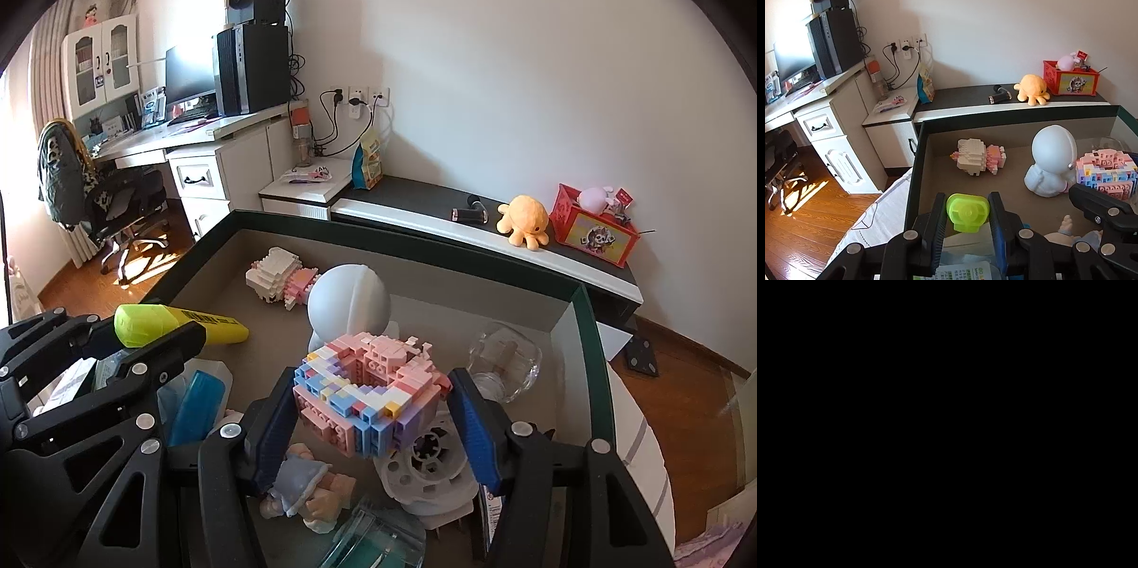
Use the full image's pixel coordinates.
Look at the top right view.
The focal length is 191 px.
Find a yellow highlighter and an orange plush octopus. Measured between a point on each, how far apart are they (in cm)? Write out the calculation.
Yellow highlighter: at (968, 213), depth ~ 10.3 cm
Orange plush octopus: at (1033, 93), depth ~ 91.7 cm
Difference across the image ~ 47.8 cm
Depth difference = 91.7 - 10.3 = 81.4 cm
Total distance = sqrt(difference across the image**2 + depth difference**2) = sqrt(47.8**2 + 81.4**2) = 94.4 cm
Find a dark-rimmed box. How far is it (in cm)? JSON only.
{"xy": [918, 160], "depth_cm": 16.9}
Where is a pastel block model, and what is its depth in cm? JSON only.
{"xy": [1108, 171], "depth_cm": 10.5}
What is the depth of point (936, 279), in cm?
8.5
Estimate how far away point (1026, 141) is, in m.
0.23
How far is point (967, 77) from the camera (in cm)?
115.6
